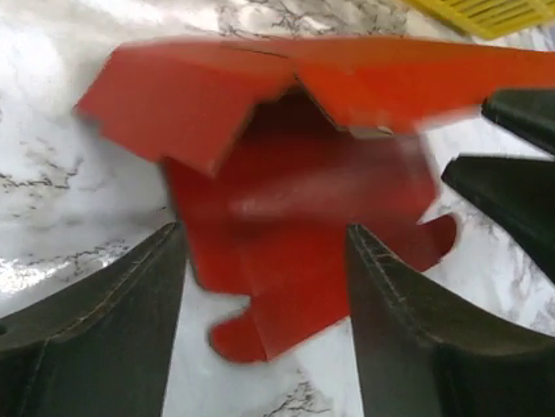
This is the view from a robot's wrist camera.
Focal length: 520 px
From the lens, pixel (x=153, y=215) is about 178 mm away.
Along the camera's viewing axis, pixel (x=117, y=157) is 174 mm out.
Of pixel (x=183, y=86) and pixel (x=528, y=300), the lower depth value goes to pixel (x=183, y=86).
